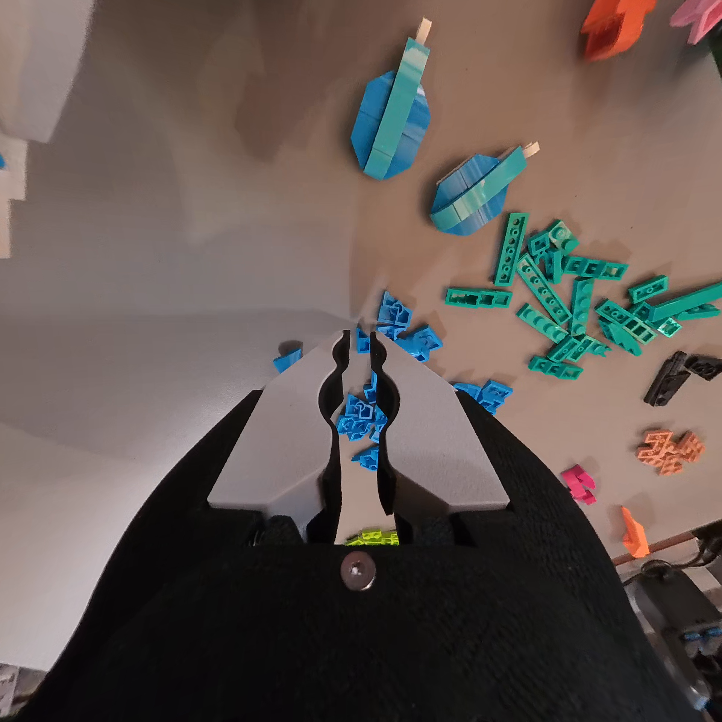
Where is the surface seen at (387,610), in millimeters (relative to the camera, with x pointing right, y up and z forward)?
(4, -38, 46)

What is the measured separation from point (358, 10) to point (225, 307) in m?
0.121

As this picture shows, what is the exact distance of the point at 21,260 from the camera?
132 millimetres

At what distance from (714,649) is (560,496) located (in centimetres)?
47.8

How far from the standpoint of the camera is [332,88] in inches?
4.30

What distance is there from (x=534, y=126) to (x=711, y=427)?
25.0cm

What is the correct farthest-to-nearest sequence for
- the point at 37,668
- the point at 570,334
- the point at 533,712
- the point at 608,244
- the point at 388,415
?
the point at 37,668 → the point at 570,334 → the point at 608,244 → the point at 388,415 → the point at 533,712

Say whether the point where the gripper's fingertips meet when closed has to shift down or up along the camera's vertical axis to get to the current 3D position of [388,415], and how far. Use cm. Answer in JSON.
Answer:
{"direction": "down", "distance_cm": 3.2}

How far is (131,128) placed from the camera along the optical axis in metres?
0.111

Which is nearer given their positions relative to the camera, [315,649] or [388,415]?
[315,649]

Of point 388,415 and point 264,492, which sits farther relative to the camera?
point 388,415

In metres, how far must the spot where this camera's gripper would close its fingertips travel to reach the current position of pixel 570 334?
0.115

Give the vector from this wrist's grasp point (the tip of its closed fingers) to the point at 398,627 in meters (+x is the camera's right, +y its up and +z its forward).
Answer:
(0.006, -0.052, -0.109)

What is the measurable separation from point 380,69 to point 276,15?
0.121 ft

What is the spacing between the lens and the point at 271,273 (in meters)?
0.142

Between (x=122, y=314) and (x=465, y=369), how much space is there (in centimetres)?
18.2

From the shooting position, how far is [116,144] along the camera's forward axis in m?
0.113

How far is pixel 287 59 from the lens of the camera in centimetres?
10.5

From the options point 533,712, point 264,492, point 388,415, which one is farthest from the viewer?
point 388,415

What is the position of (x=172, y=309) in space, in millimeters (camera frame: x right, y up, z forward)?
(-92, 25, 148)

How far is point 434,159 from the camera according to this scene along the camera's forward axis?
0.123 meters

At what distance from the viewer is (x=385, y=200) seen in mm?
129

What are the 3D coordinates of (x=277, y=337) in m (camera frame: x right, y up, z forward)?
(-0.044, 0.012, 0.160)

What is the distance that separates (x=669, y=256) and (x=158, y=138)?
234 millimetres

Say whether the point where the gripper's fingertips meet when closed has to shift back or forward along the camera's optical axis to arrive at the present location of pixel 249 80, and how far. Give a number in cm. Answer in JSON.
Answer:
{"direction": "back", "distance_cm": 4.6}

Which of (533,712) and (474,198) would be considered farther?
(474,198)

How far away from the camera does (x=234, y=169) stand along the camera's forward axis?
12.0 centimetres
